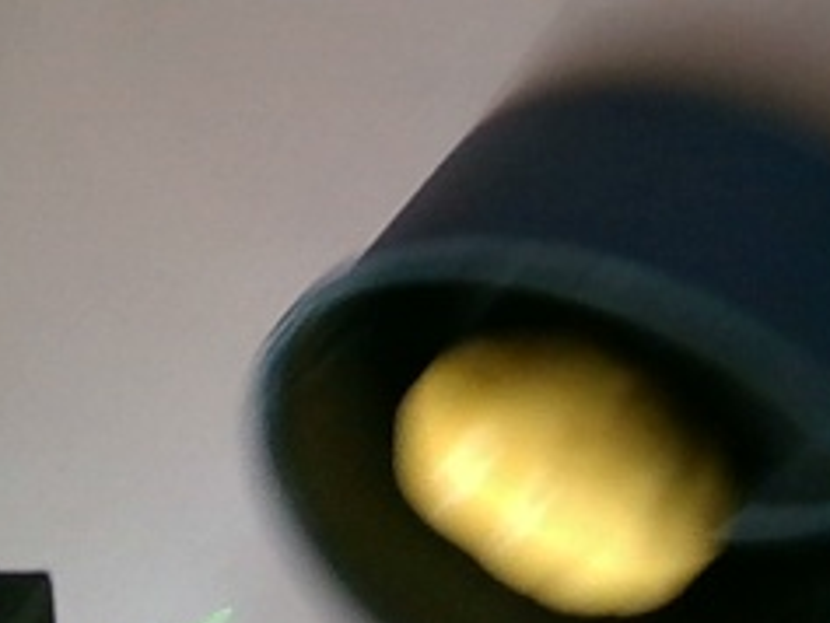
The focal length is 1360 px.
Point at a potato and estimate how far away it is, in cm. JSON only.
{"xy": [541, 449], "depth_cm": 33.7}
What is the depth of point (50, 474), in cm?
53.9
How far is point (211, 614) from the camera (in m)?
0.539
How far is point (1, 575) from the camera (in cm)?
14.4
